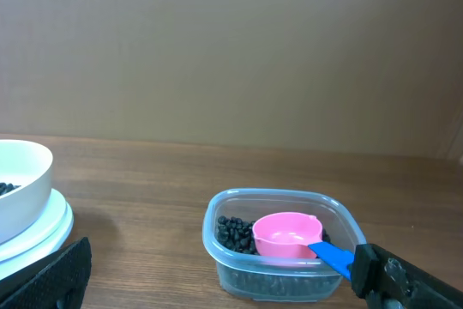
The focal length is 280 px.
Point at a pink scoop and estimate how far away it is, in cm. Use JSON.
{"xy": [286, 231], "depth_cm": 32.4}
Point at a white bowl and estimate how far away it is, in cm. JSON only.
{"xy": [3, 161], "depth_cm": 36.1}
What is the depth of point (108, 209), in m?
0.407
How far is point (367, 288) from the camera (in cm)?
8.9
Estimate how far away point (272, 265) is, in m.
0.241
